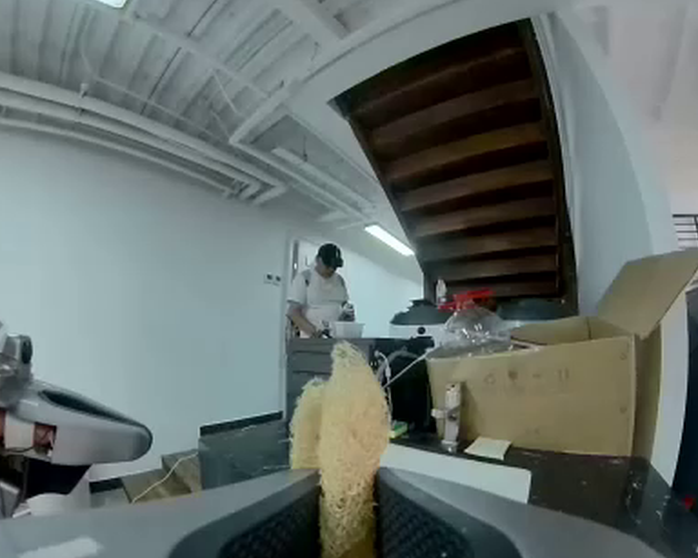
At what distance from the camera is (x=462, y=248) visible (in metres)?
2.375

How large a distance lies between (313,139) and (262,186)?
0.659 meters

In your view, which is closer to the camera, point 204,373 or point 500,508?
point 500,508

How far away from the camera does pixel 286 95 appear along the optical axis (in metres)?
1.608

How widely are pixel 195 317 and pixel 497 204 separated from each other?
2638mm

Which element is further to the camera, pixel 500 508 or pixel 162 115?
pixel 162 115

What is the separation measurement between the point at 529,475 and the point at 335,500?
1.995ft

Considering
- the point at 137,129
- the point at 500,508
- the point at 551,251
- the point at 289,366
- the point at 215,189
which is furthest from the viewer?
the point at 215,189

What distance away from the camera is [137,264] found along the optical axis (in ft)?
6.218

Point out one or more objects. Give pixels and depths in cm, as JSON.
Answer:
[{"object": "person", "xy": [320, 291], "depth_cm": 224.2}, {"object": "stair", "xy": [469, 164], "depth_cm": 185.9}]

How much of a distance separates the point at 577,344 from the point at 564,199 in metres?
1.742

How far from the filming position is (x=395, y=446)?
658 mm

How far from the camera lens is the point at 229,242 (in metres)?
2.571

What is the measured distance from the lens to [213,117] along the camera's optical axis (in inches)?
80.91

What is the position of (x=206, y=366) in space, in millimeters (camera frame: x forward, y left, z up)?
(2159, 1257, -724)

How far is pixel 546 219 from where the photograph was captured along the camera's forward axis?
6.024ft

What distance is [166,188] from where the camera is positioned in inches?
85.02

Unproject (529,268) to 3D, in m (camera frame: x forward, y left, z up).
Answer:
(2.149, -1.557, 0.144)
